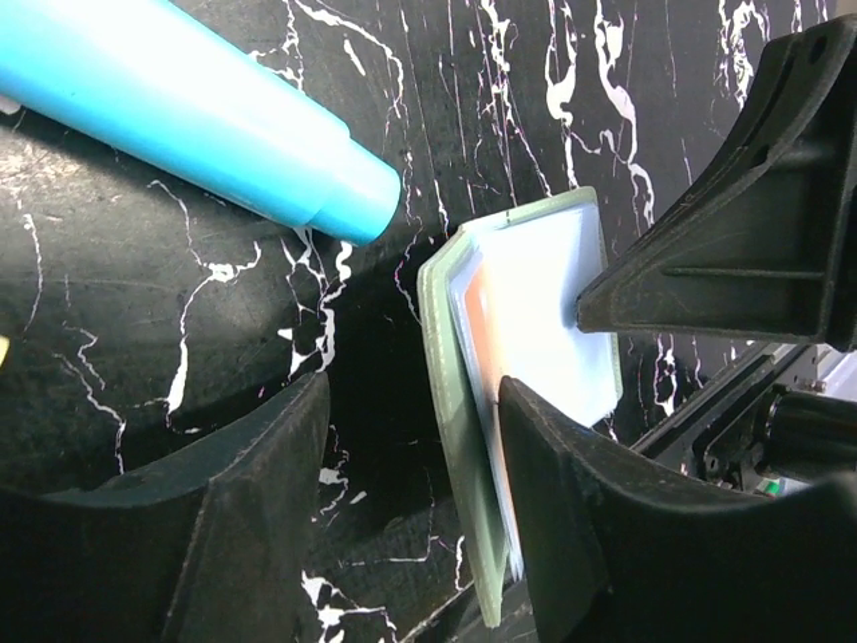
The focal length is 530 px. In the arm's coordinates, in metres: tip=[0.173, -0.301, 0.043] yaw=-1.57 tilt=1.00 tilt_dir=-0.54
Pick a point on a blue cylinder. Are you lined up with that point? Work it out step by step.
Blue cylinder: at (129, 73)
Where the gripper would land if lowered straight down: (412, 389)
Gap right in the picture ≈ -0.071 m
Gap up in the picture ≈ 0.069 m
Picture right, in the arm's axes = (cos(yaw), sin(yaw)) = (cos(-1.57), sin(-1.57)) = (0.001, -1.000)
Picture up, in the arm's axes = (-sin(yaw), cos(yaw)) = (1.000, 0.001)
Move = gap right · picture right + gap up · picture up = -0.071 · (0.001, -1.000) + 0.069 · (1.000, 0.001) = (0.069, 0.071) m
Goal = tip + move = (0.173, -0.301) + (0.069, 0.071) = (0.242, -0.230) m
Length of the move = √(0.069² + 0.071²) = 0.099 m
Lined up (within 0.02 m)? 0.099 ≥ 0.02, so no
